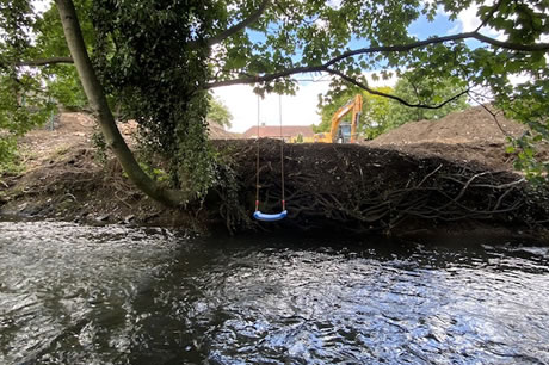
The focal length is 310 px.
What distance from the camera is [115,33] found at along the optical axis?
4.76m

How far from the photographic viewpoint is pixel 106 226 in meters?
8.88

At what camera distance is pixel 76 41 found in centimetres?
409

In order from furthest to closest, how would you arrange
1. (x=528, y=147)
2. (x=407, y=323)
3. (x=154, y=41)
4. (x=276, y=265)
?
(x=276, y=265), (x=154, y=41), (x=407, y=323), (x=528, y=147)

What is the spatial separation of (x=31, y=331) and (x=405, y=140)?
19.4 meters

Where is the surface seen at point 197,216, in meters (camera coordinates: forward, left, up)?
(8.76, 2.08, -0.91)

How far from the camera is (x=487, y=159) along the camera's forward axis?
10.6 meters

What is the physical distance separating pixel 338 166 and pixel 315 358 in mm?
6162

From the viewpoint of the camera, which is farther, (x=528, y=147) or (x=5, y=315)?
(x=5, y=315)

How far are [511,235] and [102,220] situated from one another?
11649 millimetres

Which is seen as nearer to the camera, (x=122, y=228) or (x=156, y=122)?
(x=156, y=122)

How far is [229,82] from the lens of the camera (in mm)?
4876

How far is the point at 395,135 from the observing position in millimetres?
20385

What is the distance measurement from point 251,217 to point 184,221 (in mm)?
2039

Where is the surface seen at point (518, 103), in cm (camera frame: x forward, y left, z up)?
(292, -249, 81)

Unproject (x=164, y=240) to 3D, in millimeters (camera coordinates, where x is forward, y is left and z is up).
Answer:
(7571, 2553, -1334)

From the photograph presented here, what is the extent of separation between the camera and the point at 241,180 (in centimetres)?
861

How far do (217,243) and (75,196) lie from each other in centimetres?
585

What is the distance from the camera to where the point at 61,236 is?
756cm

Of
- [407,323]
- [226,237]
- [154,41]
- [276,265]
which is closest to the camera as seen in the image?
[407,323]

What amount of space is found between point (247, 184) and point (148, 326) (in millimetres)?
5239

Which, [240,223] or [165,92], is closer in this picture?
[165,92]

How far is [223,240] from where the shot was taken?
7780 mm
